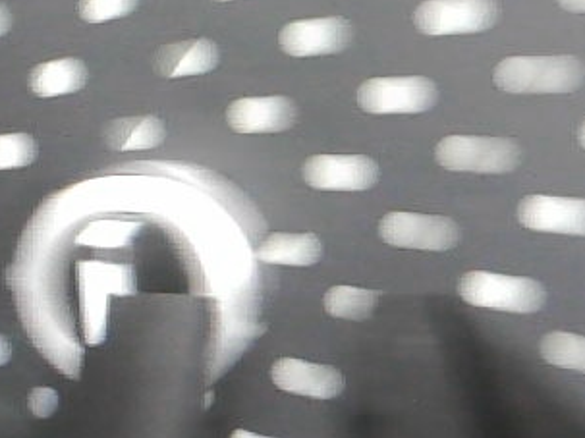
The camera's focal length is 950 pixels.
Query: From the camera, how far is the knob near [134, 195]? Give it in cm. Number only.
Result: 14.6
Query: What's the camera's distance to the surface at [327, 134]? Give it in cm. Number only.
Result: 14.9
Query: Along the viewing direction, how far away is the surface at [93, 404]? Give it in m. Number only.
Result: 0.090
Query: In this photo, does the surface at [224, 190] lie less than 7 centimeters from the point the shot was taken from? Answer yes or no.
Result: No.
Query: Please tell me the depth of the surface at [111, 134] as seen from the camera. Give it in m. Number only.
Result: 0.156
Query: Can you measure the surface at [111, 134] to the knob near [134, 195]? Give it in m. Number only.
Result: 0.016
